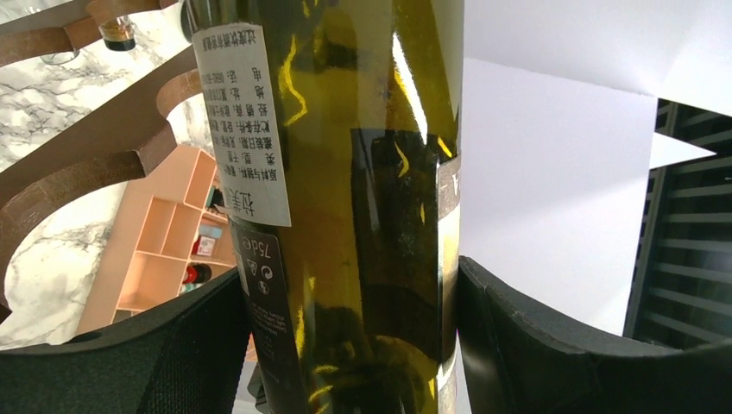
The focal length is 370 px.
Which direction, right or left, would a camera pan that heads away from the rack rail @ (86, 172)? Answer: right
Which side edge of the image is the bottle @ (362, 216) not nearer to than the rack rail @ (86, 172), left or right? Answer: left
Of the bottle @ (362, 216) and the rack rail @ (86, 172), is the rack rail @ (86, 172) the one that isn't nearer the camera? Answer: yes
